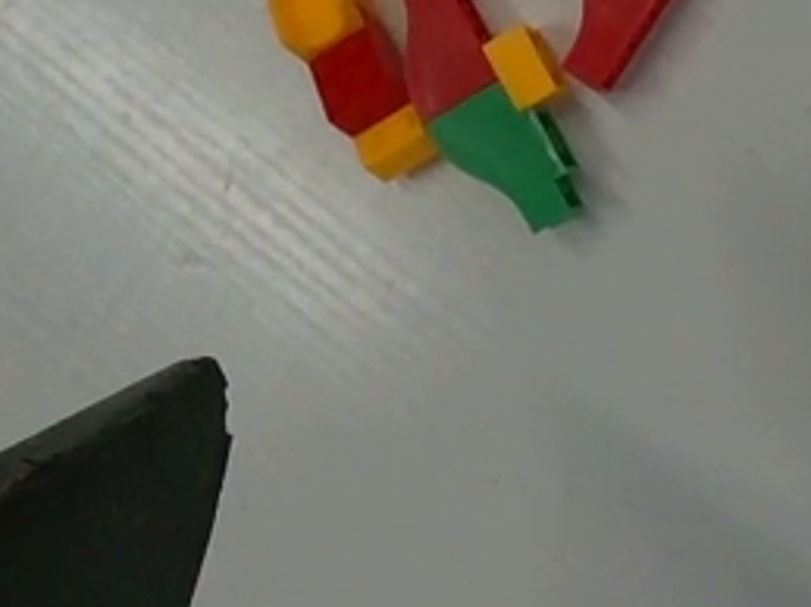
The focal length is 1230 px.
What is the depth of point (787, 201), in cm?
26.2
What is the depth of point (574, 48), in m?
0.253
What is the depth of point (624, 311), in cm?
27.1
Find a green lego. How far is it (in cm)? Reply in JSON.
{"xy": [499, 145], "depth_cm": 25.7}
